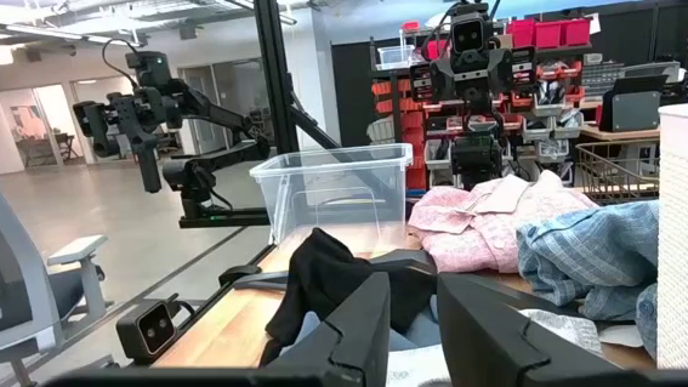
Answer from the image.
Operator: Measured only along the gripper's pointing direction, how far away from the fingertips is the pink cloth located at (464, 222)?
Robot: approximately 38.0 cm
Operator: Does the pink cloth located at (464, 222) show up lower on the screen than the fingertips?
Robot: no
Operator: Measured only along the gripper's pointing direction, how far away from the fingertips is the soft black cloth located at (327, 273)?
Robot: approximately 23.1 cm
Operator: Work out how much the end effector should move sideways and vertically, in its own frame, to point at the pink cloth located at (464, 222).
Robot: right: 10.7 cm and down: 12.5 cm
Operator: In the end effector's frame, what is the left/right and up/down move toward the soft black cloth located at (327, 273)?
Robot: left: 5.3 cm and down: 11.9 cm
